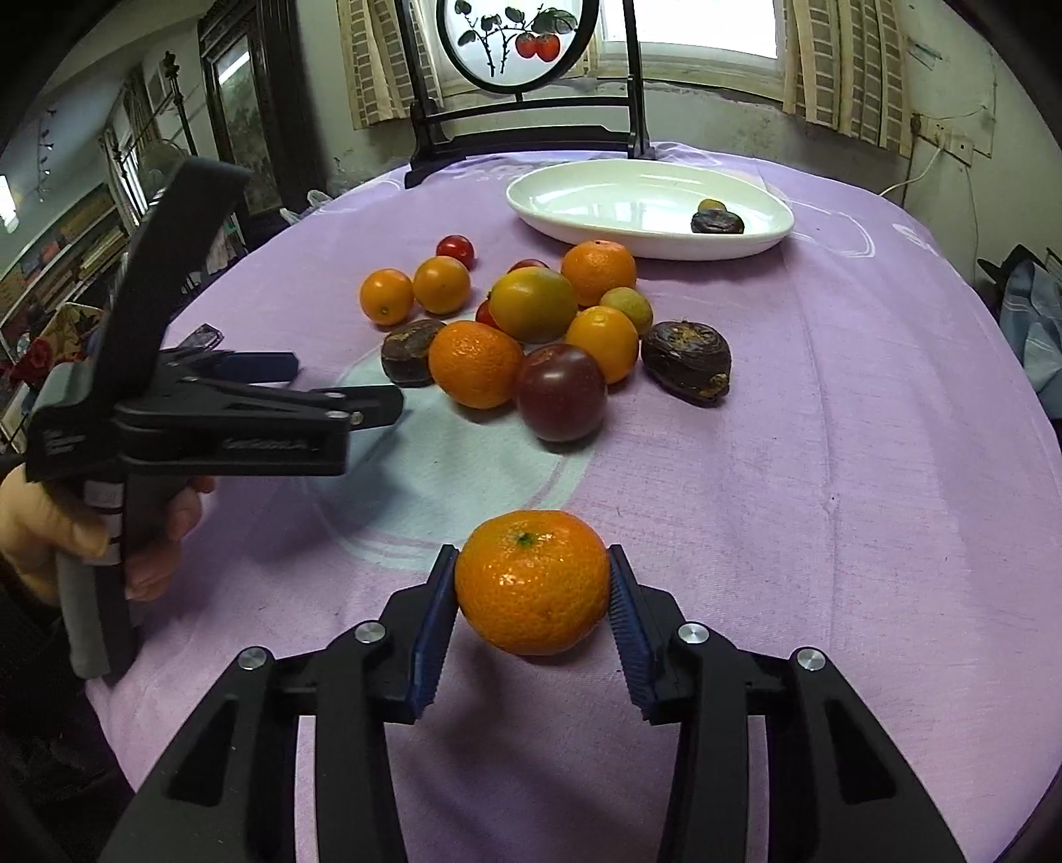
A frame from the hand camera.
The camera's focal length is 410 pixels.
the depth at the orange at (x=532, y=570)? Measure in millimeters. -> 97mm
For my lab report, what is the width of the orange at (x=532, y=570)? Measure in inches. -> 1.6in
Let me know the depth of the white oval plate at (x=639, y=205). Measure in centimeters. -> 33.4cm
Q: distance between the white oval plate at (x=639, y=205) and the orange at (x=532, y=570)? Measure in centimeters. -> 37.2cm
